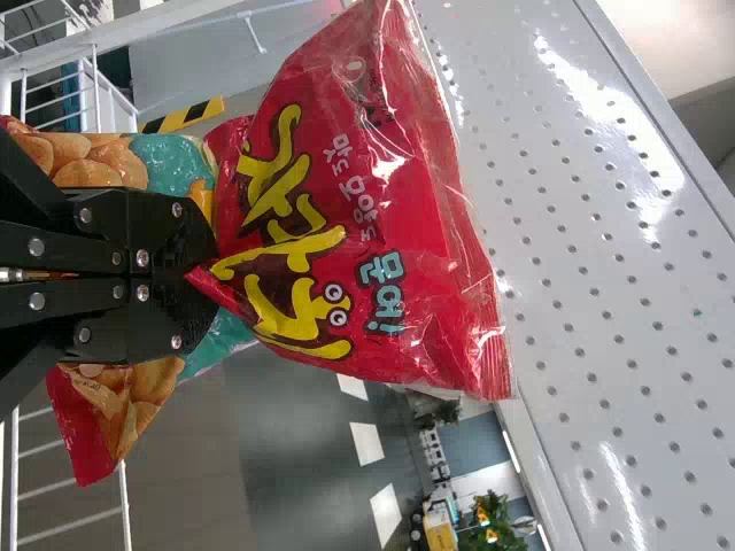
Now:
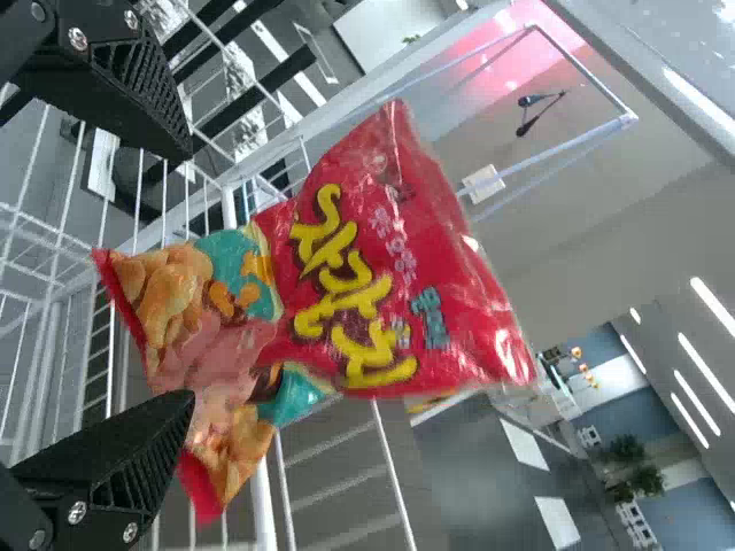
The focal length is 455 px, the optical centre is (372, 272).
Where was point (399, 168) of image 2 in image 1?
moved
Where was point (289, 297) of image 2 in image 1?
moved
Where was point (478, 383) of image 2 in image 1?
moved
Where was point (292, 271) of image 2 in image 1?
moved
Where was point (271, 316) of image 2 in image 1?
moved
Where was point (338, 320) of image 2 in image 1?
moved
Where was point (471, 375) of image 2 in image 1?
moved
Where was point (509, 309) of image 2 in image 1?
moved
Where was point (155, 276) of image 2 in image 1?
moved
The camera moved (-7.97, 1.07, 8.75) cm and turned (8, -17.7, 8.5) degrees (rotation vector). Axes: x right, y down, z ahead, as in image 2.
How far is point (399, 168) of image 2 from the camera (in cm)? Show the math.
Same point in image 1: it moved, so can't triangulate
Depth ≈ 25.2 cm
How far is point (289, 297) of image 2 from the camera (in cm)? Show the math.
Same point in image 1: it moved, so can't triangulate
Depth ≈ 25.3 cm
